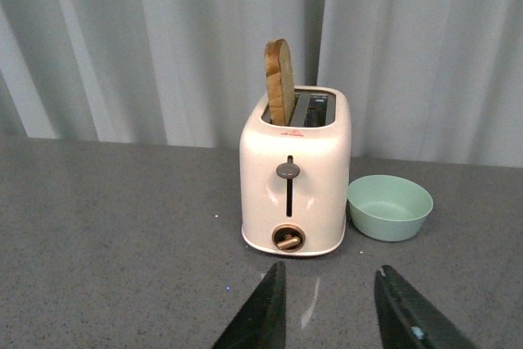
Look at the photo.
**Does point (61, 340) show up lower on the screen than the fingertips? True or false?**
True.

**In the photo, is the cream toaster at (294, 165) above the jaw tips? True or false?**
True.

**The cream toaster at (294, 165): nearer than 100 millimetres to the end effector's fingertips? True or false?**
False.

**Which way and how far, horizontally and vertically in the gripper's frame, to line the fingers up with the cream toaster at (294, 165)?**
Left by 9 millimetres, down by 88 millimetres.

